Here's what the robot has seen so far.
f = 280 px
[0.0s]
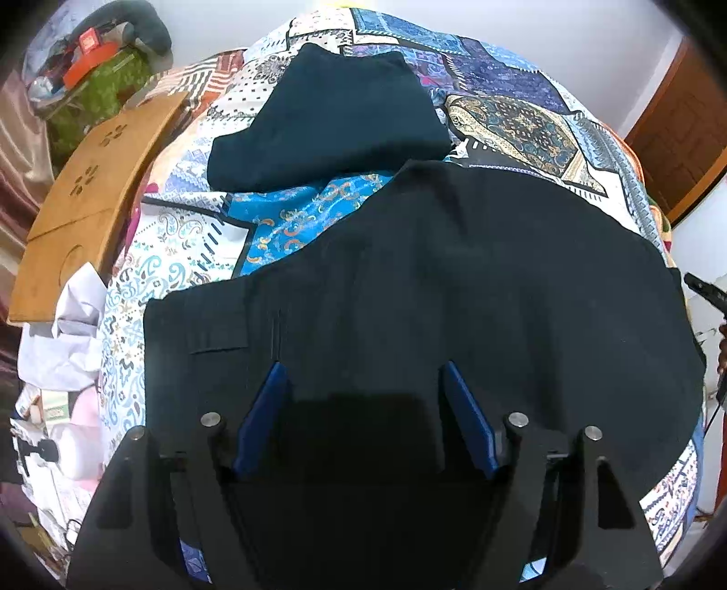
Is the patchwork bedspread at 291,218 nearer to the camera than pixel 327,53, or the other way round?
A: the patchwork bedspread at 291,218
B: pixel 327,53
A
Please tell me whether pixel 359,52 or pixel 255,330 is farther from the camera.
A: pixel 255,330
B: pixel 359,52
B
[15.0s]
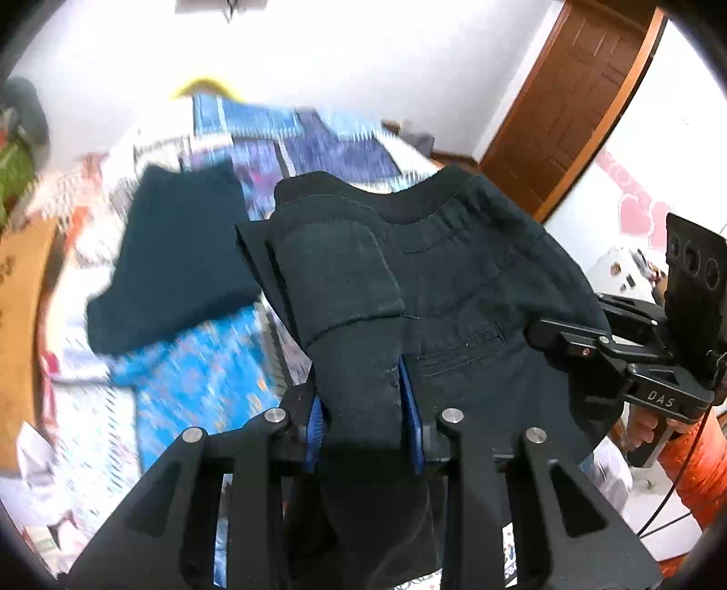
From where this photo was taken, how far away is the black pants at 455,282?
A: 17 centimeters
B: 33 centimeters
A
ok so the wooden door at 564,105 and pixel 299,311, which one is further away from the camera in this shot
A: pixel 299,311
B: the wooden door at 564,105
B
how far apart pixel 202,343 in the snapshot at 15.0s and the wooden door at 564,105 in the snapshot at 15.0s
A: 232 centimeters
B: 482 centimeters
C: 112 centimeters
A
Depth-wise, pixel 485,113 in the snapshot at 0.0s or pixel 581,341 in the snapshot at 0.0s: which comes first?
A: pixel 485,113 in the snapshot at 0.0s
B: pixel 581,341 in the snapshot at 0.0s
B
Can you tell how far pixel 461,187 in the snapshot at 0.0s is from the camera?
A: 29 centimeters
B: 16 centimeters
B
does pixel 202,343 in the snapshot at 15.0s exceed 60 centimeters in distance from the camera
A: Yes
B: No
B
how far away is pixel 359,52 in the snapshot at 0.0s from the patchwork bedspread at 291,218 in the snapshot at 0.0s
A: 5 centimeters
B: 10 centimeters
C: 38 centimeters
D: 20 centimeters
C
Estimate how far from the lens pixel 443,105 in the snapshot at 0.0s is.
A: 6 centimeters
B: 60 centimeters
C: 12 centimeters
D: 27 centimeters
D
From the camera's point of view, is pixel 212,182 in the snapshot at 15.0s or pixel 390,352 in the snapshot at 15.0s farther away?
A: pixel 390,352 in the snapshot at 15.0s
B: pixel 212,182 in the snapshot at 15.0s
B
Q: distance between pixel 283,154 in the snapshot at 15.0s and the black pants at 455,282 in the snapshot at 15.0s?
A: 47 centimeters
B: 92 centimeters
A
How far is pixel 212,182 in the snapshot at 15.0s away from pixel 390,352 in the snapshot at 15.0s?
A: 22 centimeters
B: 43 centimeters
B
